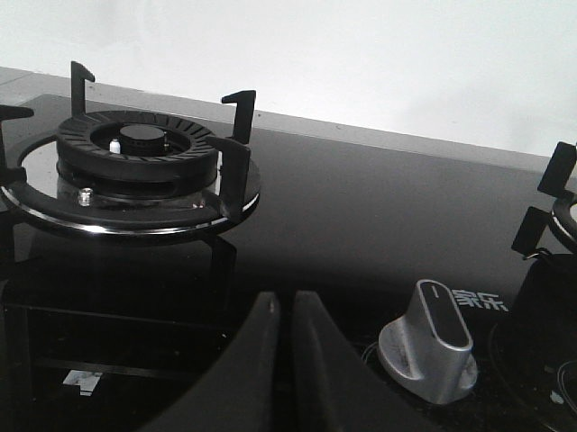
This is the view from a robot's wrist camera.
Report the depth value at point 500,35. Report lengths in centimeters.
54.8
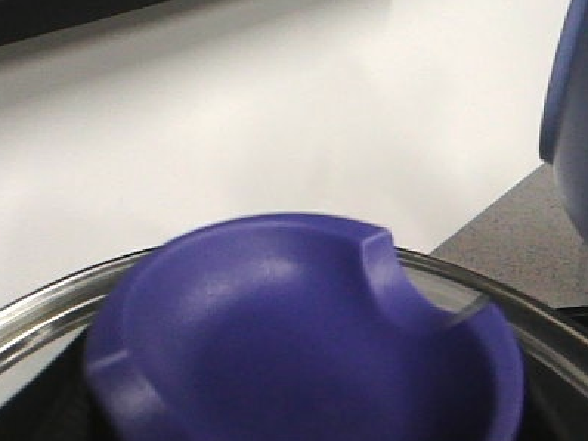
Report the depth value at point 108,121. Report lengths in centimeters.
37.1
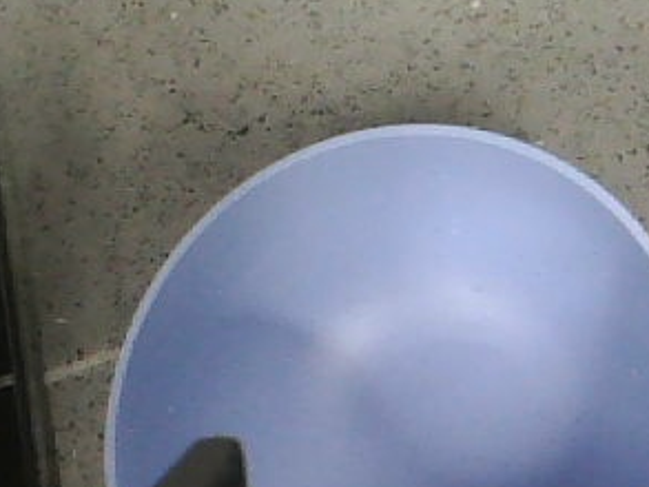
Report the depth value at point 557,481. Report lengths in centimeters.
30.7
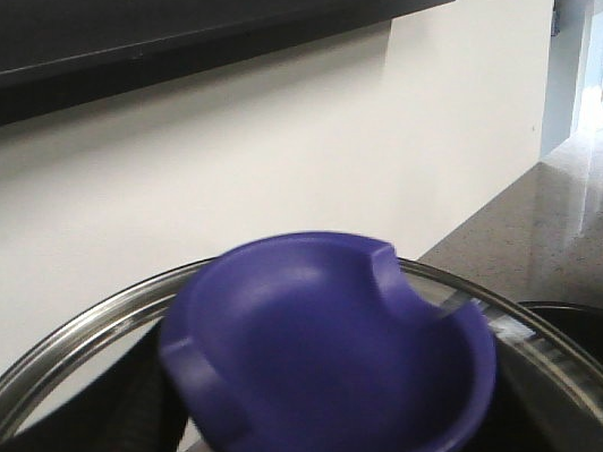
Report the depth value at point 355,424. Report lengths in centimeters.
10.0
